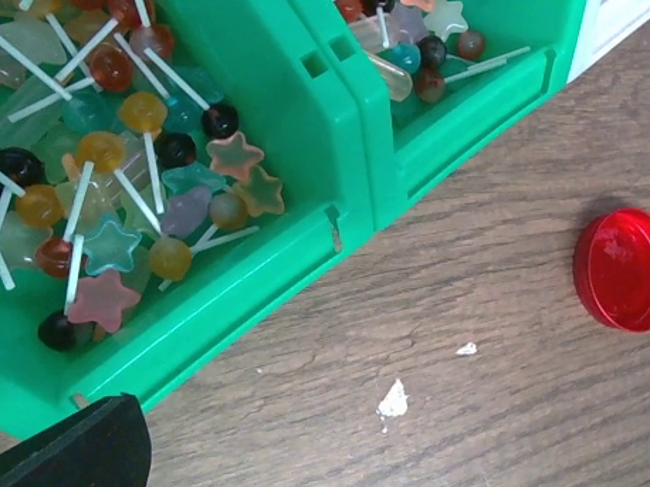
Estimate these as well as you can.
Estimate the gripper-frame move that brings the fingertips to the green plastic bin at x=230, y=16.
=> Left by 5.2cm, up by 5.8cm, forward by 10.5cm
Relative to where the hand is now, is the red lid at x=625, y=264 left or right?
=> Right
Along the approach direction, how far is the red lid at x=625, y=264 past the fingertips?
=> Approx. 19.2cm
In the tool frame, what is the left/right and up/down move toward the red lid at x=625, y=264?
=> Right by 12.0cm, down by 7.5cm
